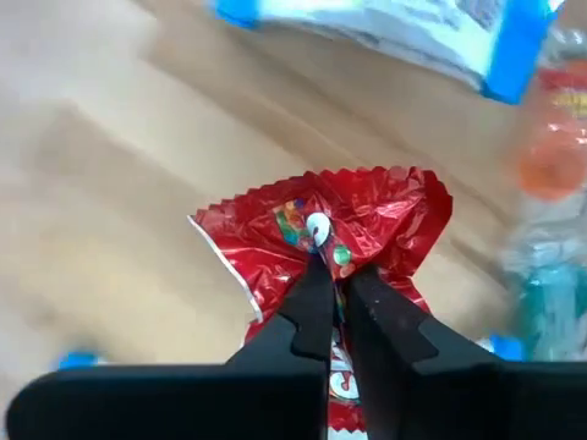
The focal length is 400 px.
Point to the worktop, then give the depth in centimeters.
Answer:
(70, 183), 15.8 centimeters

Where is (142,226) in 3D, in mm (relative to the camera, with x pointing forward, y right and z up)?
(160, -59, -3)

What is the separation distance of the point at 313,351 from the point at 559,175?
11.3cm

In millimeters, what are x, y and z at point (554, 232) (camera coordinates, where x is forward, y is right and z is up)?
(133, 90, -4)

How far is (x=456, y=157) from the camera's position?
0.437 feet

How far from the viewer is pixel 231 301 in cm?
16.6

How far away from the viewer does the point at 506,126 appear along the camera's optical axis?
127 millimetres

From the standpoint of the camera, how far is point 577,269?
0.436 feet

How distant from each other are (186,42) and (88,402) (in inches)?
4.96

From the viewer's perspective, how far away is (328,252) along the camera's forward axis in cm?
9.7

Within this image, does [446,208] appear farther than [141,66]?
No

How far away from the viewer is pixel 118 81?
0.14 metres

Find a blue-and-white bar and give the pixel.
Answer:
(380,25)

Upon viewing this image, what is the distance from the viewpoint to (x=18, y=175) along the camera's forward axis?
160mm

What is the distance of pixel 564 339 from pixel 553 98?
85 millimetres

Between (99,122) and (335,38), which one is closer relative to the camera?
(335,38)

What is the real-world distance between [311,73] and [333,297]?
0.08m

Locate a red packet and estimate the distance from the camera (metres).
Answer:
(325,249), 0.097 metres

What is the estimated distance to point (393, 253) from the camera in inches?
3.88

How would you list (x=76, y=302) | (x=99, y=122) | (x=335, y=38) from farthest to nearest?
(x=76, y=302) > (x=99, y=122) > (x=335, y=38)
